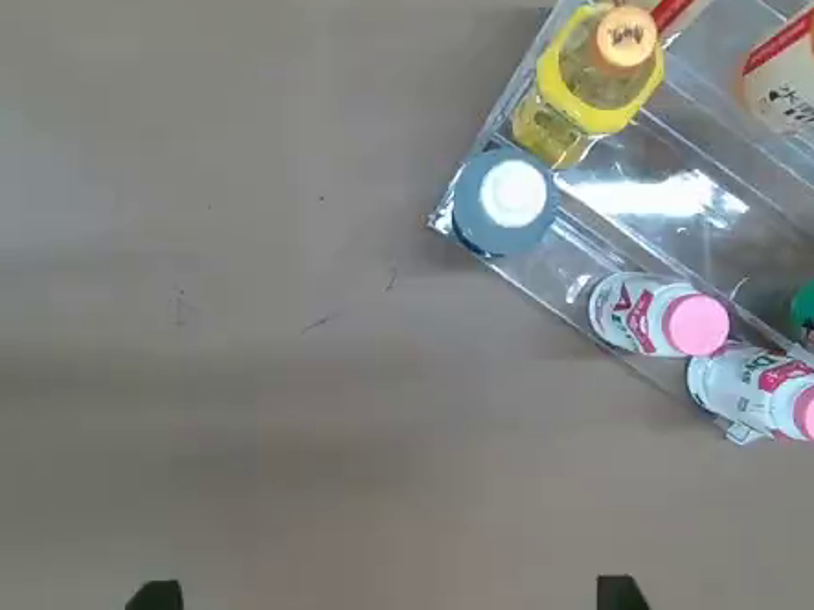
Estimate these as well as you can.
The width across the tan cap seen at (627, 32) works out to 28 millimeters.
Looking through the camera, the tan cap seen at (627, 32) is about 330 millimeters away.
